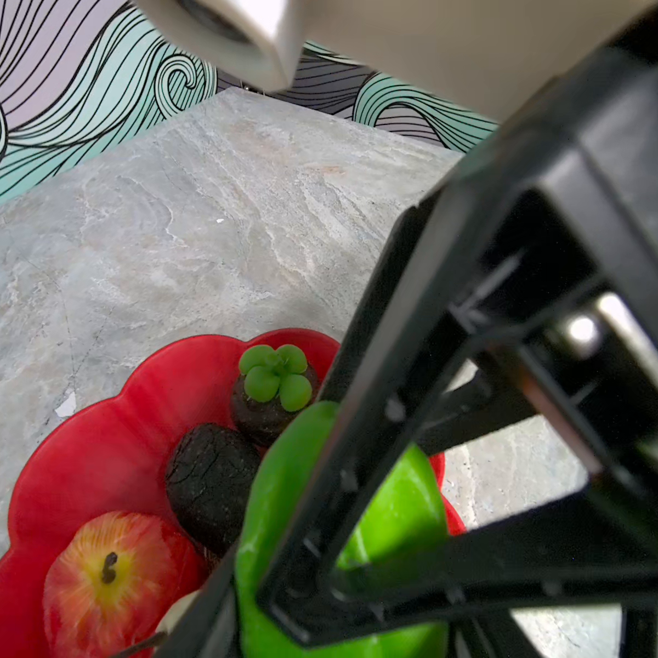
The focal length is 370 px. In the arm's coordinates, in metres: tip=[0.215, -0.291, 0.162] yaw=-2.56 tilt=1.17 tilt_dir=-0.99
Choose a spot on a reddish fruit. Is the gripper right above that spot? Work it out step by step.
Reddish fruit: pixel (130, 565)
Where the gripper would land: (337, 552)
Gap right in the image ≈ -0.095 m
Gap up in the image ≈ 0.014 m (measured in the arm's xy plane; from this camera angle, the point appears below the landing spot)
Image right, in the arm's axes = (cos(yaw), sin(yaw)) = (cos(-2.56), sin(-2.56)) = (-0.836, -0.549)
Image up, in the arm's axes = (-sin(yaw), cos(yaw)) = (0.549, -0.836)
Move = gap right × image right + gap up × image up = -0.095 × (-0.836, -0.549) + 0.014 × (0.549, -0.836) = (0.087, 0.040) m
Goal = tip + move = (0.215, -0.291) + (0.087, 0.040) = (0.302, -0.251) m
Length of the move = √(0.087² + 0.040²) = 0.096 m
Lined up (within 0.02 m)? 0.096 ≥ 0.02, so no
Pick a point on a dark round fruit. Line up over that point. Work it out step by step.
Dark round fruit: pixel (211, 469)
Where the gripper would land: (337, 552)
Gap right in the image ≈ -0.071 m
Gap up in the image ≈ 0.061 m
Image right, in the arm's axes = (cos(yaw), sin(yaw)) = (cos(-2.56), sin(-2.56)) = (-0.836, -0.549)
Image up, in the arm's axes = (-sin(yaw), cos(yaw)) = (0.549, -0.836)
Move = gap right × image right + gap up × image up = -0.071 × (-0.836, -0.549) + 0.061 × (0.549, -0.836) = (0.093, -0.012) m
Goal = tip + move = (0.215, -0.291) + (0.093, -0.012) = (0.308, -0.303) m
Length of the move = √(0.093² + (-0.012)²) = 0.094 m
Already lined up (within 0.02 m)? 0.094 ≥ 0.02, so no
